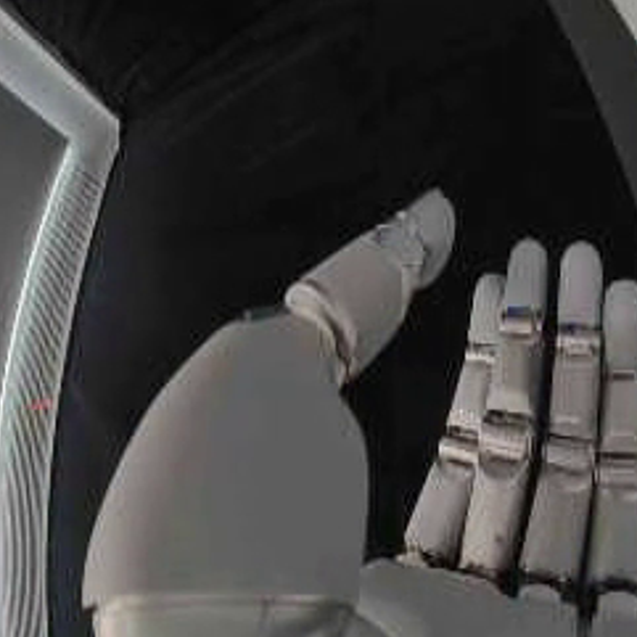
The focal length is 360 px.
In this image, the depth of the surface at (72, 270) is roughly 1.253 m.
The surface at (215, 144) lies at roughly 1.023 m from the camera.
The surface at (181, 46) appears at a camera distance of 1.353 m.
The Euclidean distance from the surface at (151, 162) to the surface at (72, 270) measures 0.463 m.
From the surface at (543, 212) to the surface at (360, 141) it is 0.398 m.
